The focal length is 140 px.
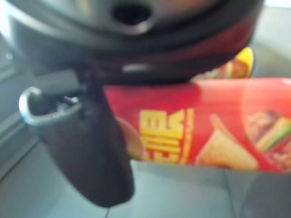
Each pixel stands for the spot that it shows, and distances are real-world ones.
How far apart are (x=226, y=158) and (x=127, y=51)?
0.221 feet

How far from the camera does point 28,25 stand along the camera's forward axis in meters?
0.040

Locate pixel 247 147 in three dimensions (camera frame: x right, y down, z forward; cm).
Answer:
(4.9, 1.6, 6.6)

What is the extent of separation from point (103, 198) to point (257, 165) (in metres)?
0.080

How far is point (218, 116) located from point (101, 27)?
6.1 centimetres

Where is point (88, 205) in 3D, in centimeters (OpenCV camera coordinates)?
(-10.1, 16.4, 24.3)

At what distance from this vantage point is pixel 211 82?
70 millimetres

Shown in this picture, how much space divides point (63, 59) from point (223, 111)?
0.070 meters

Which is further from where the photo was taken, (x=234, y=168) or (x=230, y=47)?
(x=234, y=168)

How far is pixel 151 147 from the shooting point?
6.9 cm

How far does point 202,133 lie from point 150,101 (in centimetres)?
3.0

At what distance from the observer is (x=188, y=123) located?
0.066 m

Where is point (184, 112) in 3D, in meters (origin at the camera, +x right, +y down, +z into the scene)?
(0.019, -0.001, 0.066)

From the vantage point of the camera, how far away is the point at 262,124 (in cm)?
6.4

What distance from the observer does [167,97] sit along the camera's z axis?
6.8cm

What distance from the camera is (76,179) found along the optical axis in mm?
62

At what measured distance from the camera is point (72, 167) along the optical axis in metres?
0.059

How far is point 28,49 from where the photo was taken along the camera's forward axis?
0.146ft
